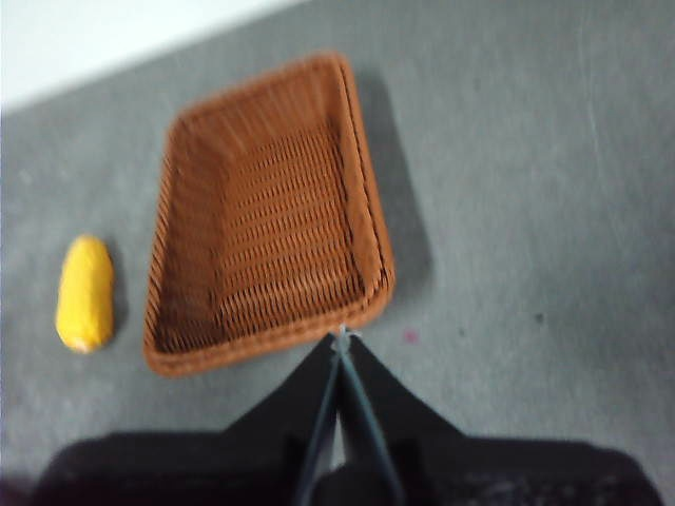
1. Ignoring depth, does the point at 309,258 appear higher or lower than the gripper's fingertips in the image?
higher
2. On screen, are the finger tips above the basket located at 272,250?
no
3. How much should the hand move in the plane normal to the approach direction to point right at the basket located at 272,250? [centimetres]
6.4 centimetres left; 7.9 centimetres down
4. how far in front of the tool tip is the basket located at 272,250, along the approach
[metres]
0.277 metres
